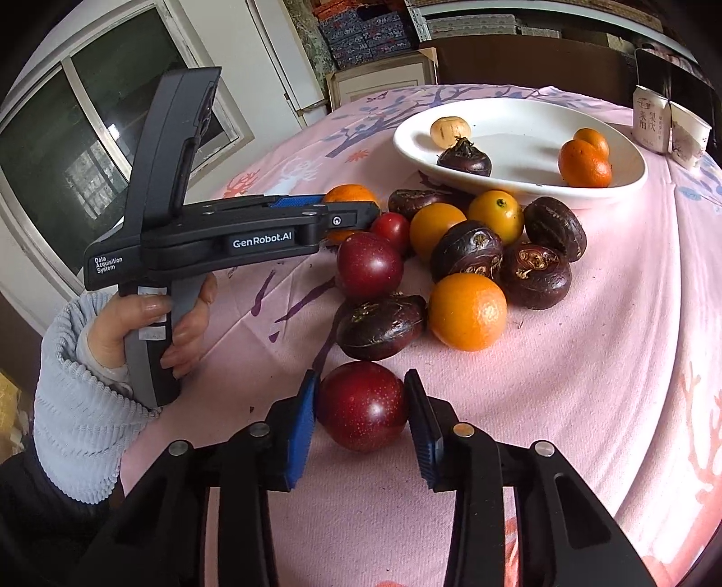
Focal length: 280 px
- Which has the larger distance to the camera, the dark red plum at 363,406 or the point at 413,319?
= point at 413,319
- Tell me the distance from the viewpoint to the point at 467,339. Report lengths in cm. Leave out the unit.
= 11.5
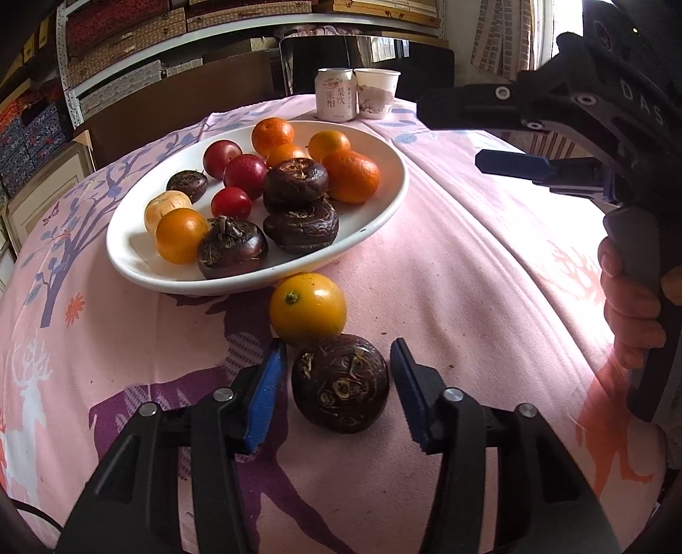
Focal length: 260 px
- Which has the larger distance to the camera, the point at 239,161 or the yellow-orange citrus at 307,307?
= point at 239,161
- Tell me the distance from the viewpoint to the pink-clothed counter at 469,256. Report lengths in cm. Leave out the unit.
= 16.7
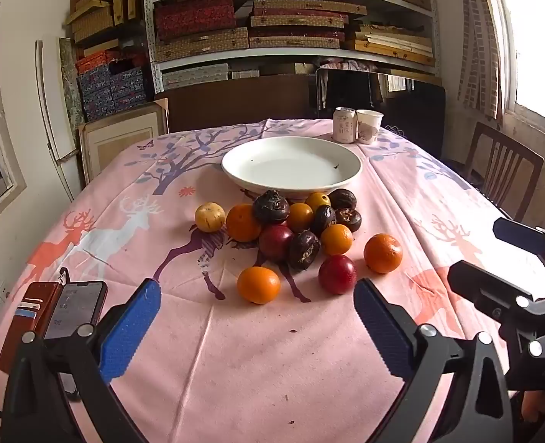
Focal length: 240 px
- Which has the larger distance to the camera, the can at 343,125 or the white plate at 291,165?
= can
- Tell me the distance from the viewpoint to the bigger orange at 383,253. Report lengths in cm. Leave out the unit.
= 22.4
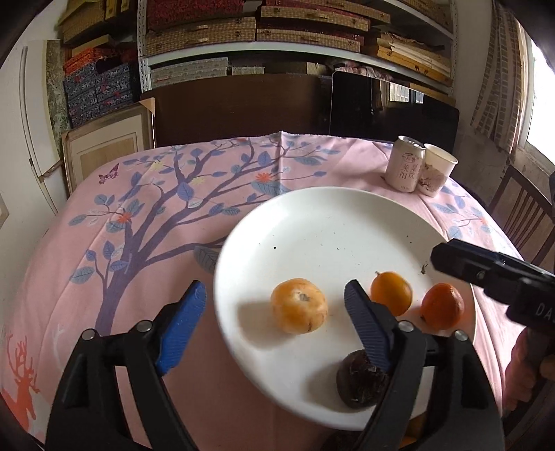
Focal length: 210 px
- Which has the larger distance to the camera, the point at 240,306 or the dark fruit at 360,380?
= point at 240,306
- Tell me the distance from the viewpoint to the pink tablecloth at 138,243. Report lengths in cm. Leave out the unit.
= 22.3
